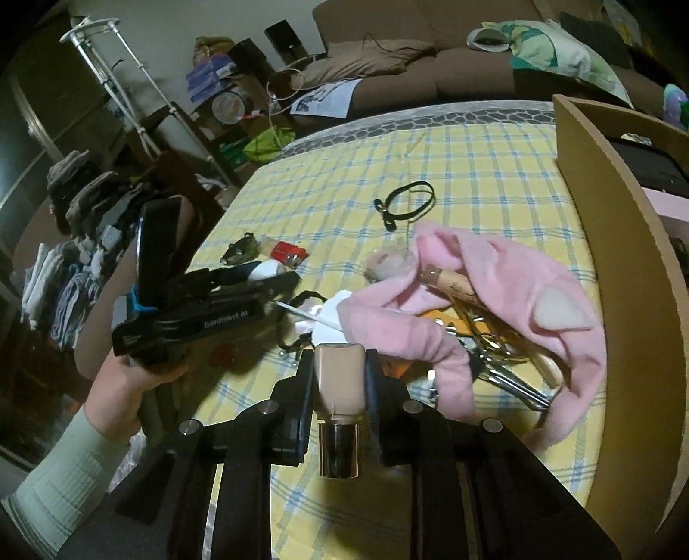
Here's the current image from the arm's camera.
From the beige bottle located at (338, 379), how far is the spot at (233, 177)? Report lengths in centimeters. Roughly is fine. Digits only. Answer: 140
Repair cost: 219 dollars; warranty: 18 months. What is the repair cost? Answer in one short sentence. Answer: The repair cost is 219 dollars.
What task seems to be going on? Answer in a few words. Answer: Picking up a small bottle.
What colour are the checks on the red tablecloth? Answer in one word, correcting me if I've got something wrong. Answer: Yellow
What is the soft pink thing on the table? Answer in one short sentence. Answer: It looks like a plush fabric headband or similar soft accessory.
